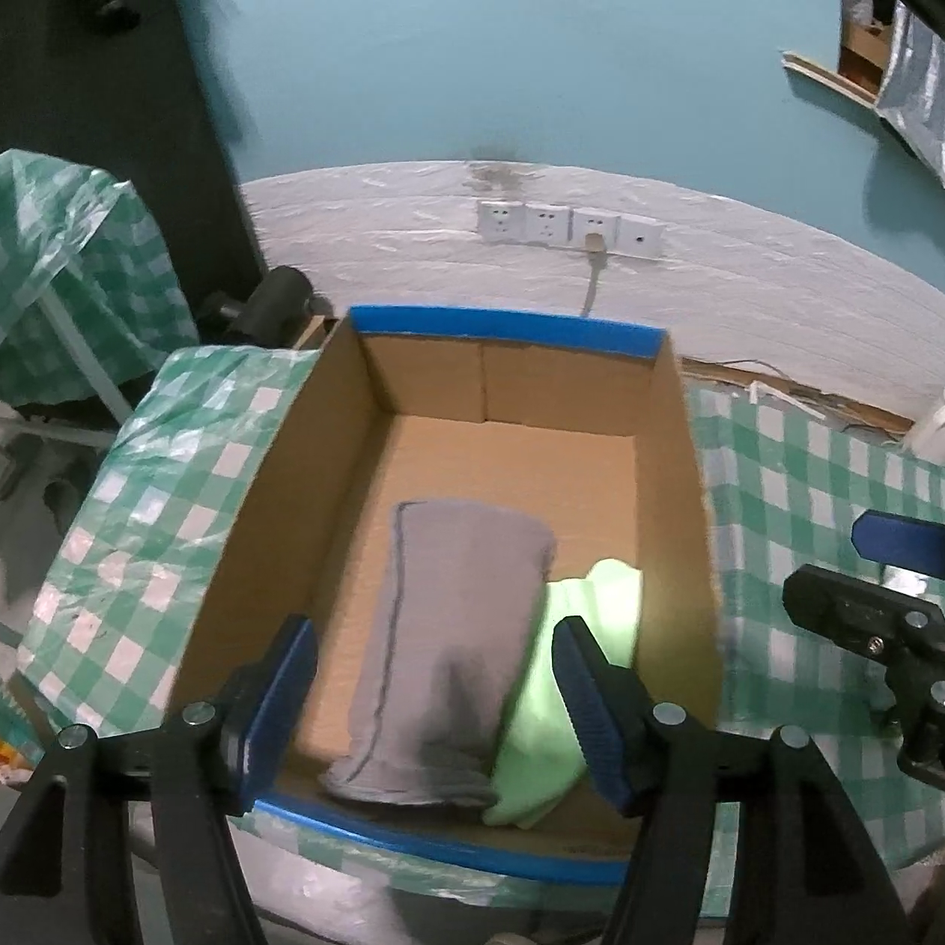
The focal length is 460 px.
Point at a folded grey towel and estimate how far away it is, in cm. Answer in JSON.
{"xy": [450, 633], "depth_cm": 23.6}
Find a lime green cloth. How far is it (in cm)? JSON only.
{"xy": [539, 722], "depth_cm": 22.9}
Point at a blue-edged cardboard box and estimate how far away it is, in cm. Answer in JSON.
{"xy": [508, 332], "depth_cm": 29.3}
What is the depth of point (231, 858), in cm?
4.4
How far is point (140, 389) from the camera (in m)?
0.524
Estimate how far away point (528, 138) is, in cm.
57.2
